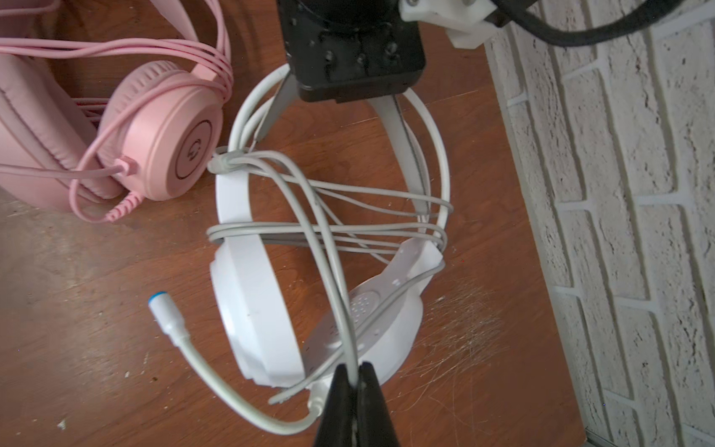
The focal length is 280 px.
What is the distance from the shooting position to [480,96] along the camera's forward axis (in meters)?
0.43

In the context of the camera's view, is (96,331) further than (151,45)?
Yes

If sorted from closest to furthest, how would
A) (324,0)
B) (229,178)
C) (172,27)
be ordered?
(324,0) < (229,178) < (172,27)

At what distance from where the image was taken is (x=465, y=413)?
409mm

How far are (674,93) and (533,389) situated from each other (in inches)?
16.30

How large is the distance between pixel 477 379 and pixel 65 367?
471 millimetres

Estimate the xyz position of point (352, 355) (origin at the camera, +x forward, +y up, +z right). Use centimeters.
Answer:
(8.7, -3.7, -0.2)

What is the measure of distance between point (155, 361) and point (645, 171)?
0.59 m

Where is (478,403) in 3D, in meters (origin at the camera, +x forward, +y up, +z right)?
(0.418, -0.243, 0.174)

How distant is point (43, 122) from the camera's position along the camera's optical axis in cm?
16.7

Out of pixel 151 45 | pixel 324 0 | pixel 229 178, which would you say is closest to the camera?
pixel 324 0

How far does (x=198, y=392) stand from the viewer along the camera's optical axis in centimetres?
28.3

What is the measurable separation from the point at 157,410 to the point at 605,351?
0.63m

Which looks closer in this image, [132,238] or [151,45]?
[151,45]

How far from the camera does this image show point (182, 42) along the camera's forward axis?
0.706 ft

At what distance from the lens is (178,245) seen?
27.7 centimetres

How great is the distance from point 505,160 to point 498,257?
5.60 inches

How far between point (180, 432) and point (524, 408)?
0.47 meters

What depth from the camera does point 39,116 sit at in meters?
0.17

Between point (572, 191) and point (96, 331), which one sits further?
point (572, 191)

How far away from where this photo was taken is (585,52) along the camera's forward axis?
366mm

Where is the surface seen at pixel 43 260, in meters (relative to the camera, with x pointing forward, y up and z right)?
(0.239, -0.030, -0.270)

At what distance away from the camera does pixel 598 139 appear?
38.6cm
